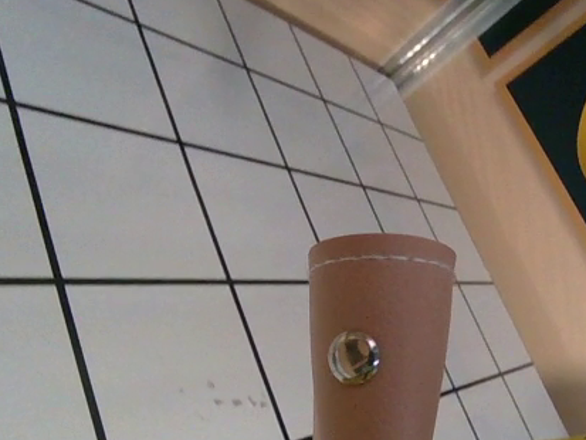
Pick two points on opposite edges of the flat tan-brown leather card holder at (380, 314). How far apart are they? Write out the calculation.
Actual span ≈ 1.6 cm
Edges: (314, 434), (433, 434)
Span in pixels = 433 - 314 = 119 px
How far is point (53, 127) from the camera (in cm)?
28.6
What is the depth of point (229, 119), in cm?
40.7
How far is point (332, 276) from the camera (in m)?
0.07
